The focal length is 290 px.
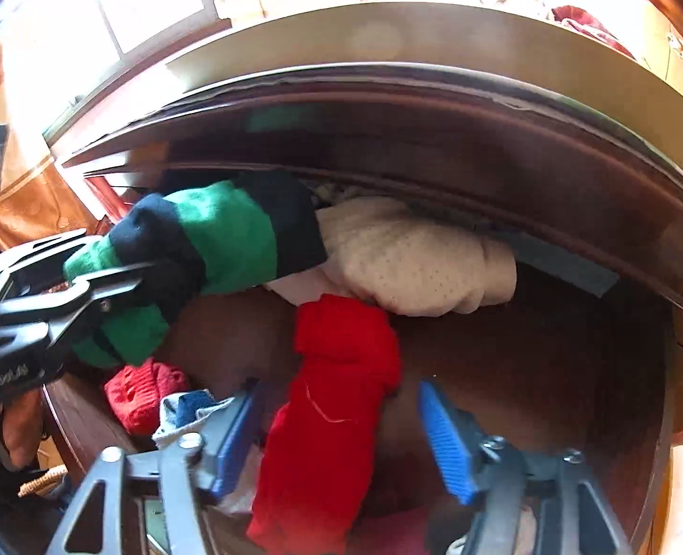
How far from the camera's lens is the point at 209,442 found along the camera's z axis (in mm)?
65

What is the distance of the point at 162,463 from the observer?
0.051 m

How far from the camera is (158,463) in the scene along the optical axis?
5.1cm

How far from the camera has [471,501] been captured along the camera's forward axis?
0.052 metres

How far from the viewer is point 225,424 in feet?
0.245
